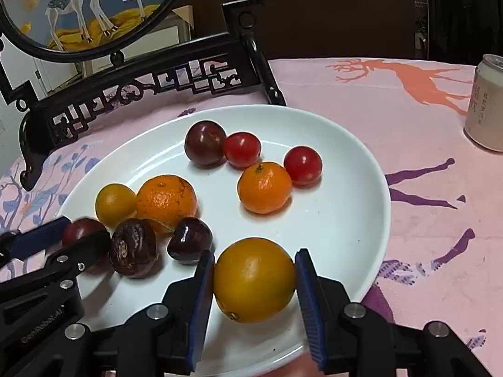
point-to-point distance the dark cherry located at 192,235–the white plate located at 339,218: 10 cm
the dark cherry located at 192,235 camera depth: 17 cm
